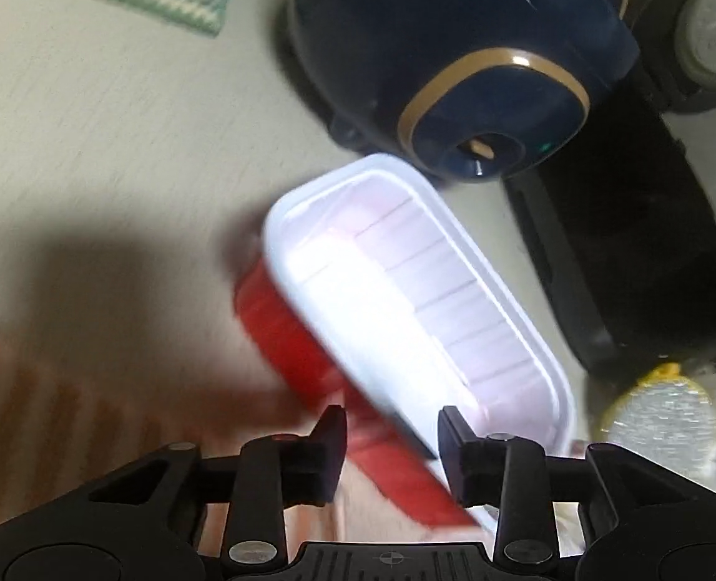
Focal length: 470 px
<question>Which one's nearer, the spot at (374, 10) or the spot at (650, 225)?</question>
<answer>The spot at (374, 10) is closest.</answer>
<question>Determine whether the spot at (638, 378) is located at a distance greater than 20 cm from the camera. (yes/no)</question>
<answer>Yes.</answer>
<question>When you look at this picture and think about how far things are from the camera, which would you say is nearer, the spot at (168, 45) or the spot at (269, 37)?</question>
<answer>The spot at (168, 45), by the look of it.</answer>
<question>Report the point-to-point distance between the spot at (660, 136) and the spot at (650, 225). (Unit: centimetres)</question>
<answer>Best guess: 7.7 cm.</answer>
